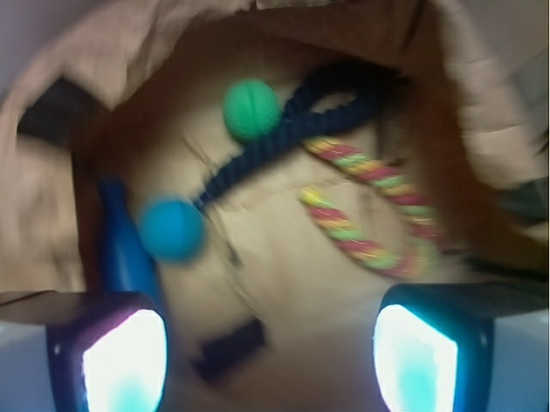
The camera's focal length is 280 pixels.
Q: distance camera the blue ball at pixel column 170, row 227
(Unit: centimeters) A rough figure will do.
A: 16 centimeters
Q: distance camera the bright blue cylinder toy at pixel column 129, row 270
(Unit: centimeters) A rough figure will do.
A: 16 centimeters
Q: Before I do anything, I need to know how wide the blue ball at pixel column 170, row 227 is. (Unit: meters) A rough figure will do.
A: 0.04 meters
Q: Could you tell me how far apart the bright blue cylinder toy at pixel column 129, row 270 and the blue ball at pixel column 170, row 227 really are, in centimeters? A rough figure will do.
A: 4 centimeters
